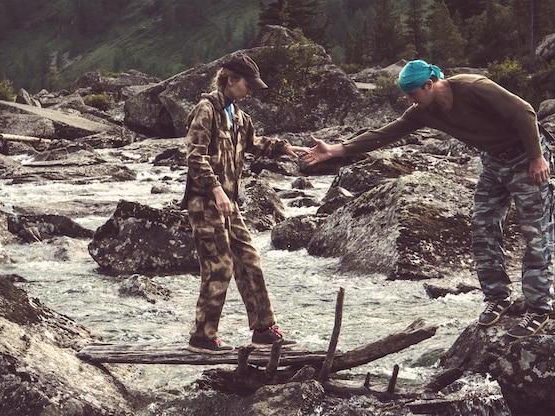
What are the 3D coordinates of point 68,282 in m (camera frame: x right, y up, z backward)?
(-3.13, -1.12, -10.81)

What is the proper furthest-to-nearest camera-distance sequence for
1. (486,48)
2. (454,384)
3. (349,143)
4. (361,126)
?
(486,48) → (361,126) → (349,143) → (454,384)

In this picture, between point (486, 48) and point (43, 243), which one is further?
point (486, 48)

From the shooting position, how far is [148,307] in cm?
931

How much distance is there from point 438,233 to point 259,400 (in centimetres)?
616

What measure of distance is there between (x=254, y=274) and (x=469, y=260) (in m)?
5.15

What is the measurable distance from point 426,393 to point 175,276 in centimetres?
659

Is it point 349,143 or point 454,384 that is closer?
point 454,384

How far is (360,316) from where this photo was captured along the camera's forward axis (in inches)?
338

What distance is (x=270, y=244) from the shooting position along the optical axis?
529 inches

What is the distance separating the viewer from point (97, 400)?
5.57 metres

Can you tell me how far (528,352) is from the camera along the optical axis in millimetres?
5530

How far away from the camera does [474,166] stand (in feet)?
71.7

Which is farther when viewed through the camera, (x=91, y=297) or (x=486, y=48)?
(x=486, y=48)

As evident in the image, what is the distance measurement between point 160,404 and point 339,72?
37.8 meters

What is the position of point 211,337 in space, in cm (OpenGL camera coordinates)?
(-58, -114, -635)

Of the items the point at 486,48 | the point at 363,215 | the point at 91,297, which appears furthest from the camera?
the point at 486,48

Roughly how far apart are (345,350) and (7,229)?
10.4 m

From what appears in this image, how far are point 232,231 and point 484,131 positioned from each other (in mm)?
2324

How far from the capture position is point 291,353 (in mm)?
5941

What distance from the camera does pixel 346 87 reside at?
40.9m

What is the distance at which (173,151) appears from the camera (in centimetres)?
3039

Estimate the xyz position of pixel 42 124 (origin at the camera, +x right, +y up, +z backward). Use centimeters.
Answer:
(-1216, 432, -3738)
